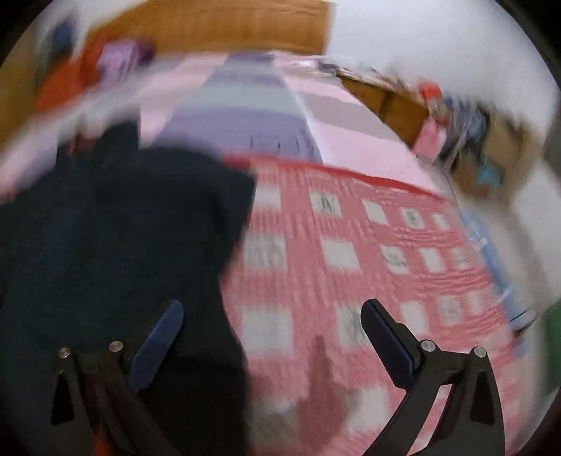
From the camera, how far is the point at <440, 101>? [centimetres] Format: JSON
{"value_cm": 129.7}
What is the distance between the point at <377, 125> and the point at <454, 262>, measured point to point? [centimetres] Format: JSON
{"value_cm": 52.1}
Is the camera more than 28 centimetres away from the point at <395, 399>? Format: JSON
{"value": false}
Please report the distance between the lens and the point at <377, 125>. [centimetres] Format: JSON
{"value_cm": 58.6}
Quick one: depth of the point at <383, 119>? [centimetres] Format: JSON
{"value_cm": 139.6}
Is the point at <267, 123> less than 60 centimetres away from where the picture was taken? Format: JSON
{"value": true}
